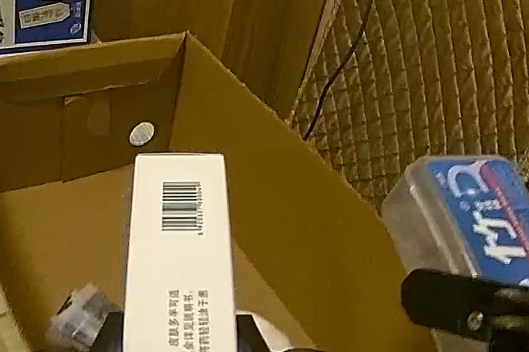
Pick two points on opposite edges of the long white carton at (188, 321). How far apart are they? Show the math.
Real size ≈ 2.5 cm
Edge pixels: (124, 321), (235, 321)
Apparent size = 235 − 124 = 111 px
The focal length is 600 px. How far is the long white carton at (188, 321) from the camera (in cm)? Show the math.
Distance = focal length × real size / apparent size = 600 × 2.5 / 111 = 13.5 cm
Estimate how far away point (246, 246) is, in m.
0.472
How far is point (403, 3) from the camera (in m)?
0.776
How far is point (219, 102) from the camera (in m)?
0.460
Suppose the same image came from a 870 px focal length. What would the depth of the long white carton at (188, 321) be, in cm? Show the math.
Distance = focal length × real size / apparent size = 870 × 2.5 / 111 = 19.6 cm
